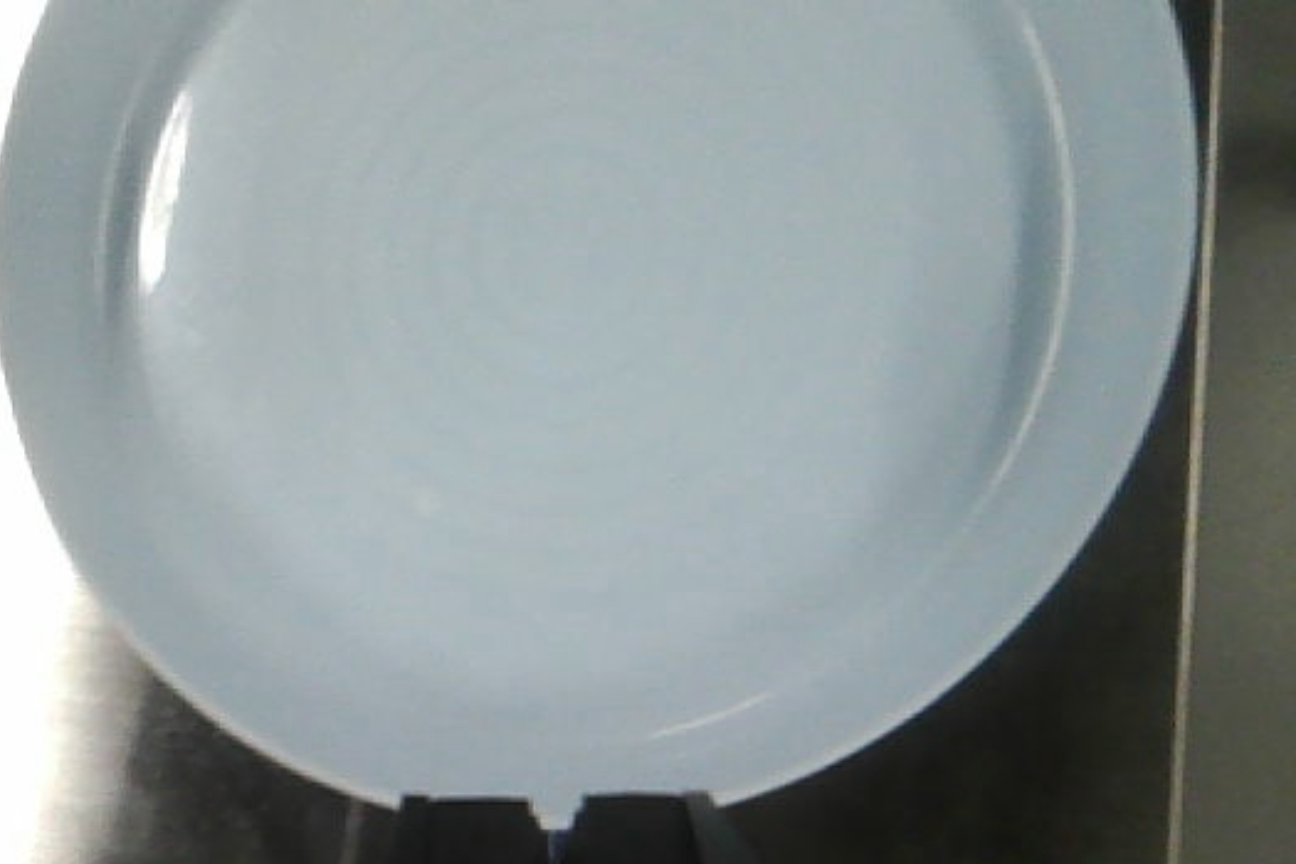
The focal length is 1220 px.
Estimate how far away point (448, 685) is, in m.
0.206
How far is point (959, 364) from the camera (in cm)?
20.2
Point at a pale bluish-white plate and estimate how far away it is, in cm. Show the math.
Location: (556, 401)
Edge pixels: (16, 408), (1151, 408)
Span in the image = 1151 − 16 = 1135 px
Physical span ≈ 18.2 cm
Depth = focal length × physical span ÷ span in the image = 1220 × 18.2 ÷ 1135 = 19.6 cm
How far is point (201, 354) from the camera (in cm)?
21.4
